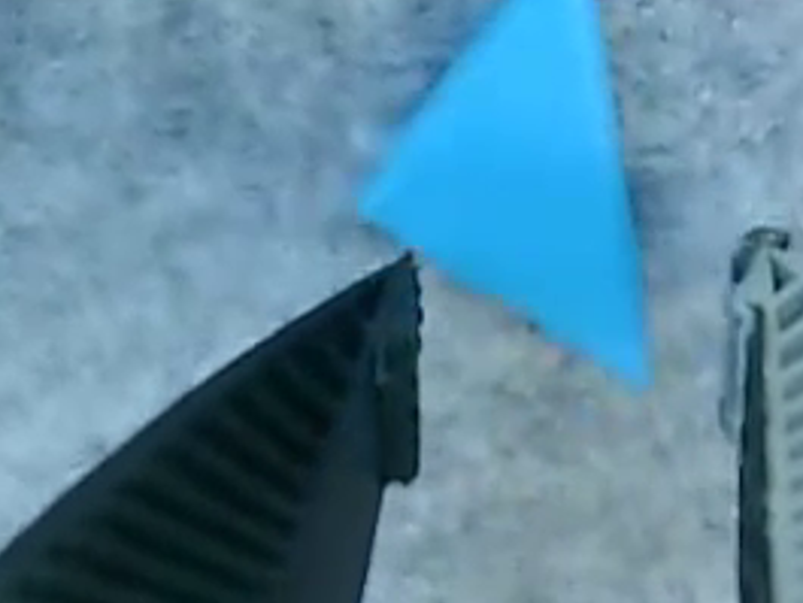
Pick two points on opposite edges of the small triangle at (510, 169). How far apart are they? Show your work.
Actual size ≈ 2.5 cm
Opposite edges: (359, 192), (623, 153)
Size in pixels = √((623 − 359)² + (192 − 153)²) = 267 px
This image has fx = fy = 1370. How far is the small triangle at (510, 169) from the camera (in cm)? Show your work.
Distance = focal length × actual size / size in pixels = 1370 × 2.5 / 267 = 12.8 cm
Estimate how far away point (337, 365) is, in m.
0.11
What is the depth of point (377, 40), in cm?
12.6
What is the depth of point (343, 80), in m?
0.13
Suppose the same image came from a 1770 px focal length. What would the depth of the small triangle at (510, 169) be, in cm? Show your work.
Distance = focal length × actual size / size in pixels = 1770 × 2.5 / 267 = 16.6 cm
